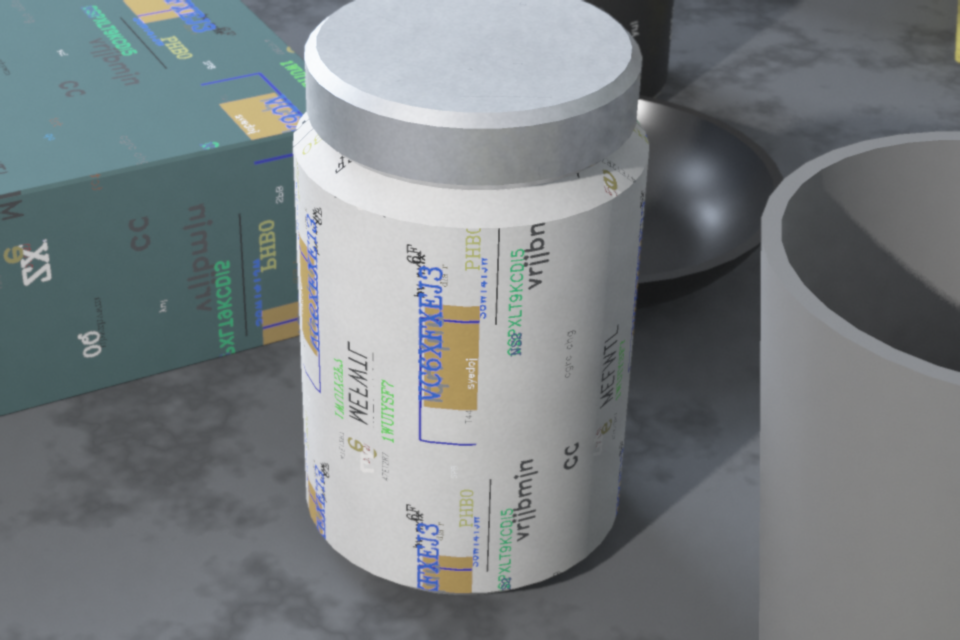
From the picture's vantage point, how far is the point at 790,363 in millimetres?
259

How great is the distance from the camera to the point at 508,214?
0.31 meters

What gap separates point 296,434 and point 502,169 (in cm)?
12.3

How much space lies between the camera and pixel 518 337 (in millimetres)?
322

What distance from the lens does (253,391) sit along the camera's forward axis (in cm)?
42.1

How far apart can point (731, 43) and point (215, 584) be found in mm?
307

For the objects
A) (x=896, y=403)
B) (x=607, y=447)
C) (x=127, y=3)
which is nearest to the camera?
(x=896, y=403)

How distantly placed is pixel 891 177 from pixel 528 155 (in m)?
0.06

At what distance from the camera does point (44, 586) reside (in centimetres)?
36.2

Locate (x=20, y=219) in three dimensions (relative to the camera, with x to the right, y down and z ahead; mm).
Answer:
(-100, -22, 386)

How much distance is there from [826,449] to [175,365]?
8.22 inches

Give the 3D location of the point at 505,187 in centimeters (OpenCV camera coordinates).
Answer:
(0.4, -2.3, 30.9)

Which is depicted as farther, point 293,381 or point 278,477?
point 293,381

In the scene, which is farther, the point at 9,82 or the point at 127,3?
the point at 127,3

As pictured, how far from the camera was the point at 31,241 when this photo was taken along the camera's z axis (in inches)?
15.36

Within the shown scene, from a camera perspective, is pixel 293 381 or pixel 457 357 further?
pixel 293 381

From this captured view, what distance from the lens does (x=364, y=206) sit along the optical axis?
0.31m

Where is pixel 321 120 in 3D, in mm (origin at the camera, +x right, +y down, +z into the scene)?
(-28, -36, 317)

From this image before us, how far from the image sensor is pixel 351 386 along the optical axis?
336mm

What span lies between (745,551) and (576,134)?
0.11m

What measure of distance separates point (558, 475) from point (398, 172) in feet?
0.24

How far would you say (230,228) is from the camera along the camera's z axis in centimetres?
41.4

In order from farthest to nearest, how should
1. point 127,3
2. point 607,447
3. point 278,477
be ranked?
1. point 127,3
2. point 278,477
3. point 607,447
